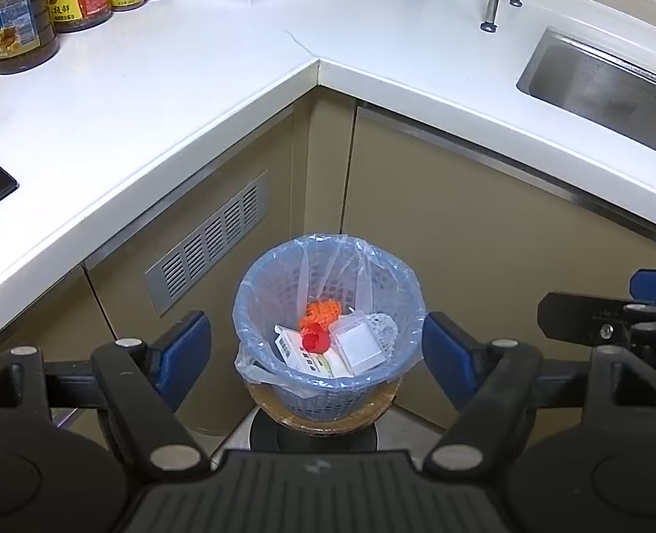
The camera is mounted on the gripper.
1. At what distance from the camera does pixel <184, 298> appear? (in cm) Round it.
59 cm
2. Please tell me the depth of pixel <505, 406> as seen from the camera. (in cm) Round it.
8 cm
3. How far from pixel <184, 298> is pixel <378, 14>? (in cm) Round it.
53 cm
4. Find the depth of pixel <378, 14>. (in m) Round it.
0.71 m
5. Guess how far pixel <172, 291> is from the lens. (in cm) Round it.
56 cm
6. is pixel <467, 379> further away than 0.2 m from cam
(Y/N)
N
